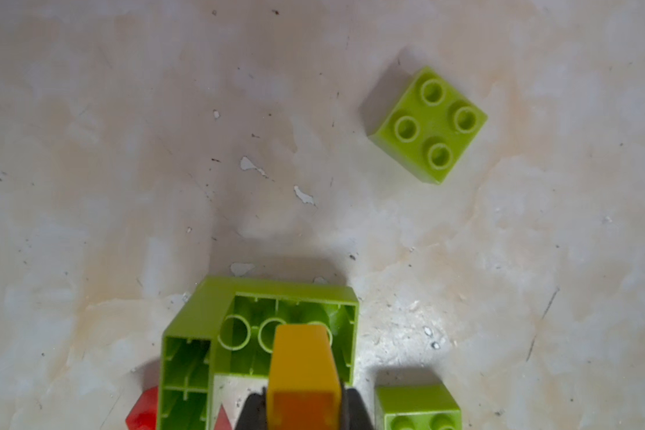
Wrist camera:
<question>Which side of the narrow lime-green brick seen at (433, 123) is the lime green brick seen at (216, 339) on in the image, left or right?
A. left
B. right</question>
<answer>A</answer>
<question>Is the width of the narrow lime-green brick seen at (433, 123) small enough for fingers that open to 0.8 inches?
A. No
B. Yes</question>
<answer>A</answer>
<question>Assuming the narrow lime-green brick seen at (433, 123) stays put, should the lime green brick seen at (216, 339) be carried down or up in the picture to reach it?
A. up
B. down</question>
<answer>A</answer>
